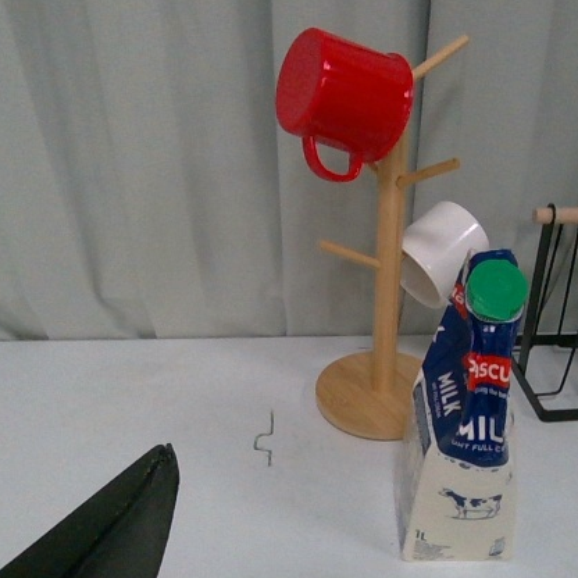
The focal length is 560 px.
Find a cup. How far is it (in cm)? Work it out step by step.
Position in the image: (345, 95)
Edge pixels: (318, 175), (360, 45)
Apparent size = sqrt((360 - 318)^2 + (175 - 45)^2) = 137 px
Real size: about 8.3 cm
Distance = focal length * real size / apparent size = 560 * 8.3 / 137 = 33.9 cm
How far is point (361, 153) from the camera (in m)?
0.376
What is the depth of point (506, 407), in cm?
29.3
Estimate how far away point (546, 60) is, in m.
0.460
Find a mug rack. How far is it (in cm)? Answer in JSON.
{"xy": [573, 377], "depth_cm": 55.6}
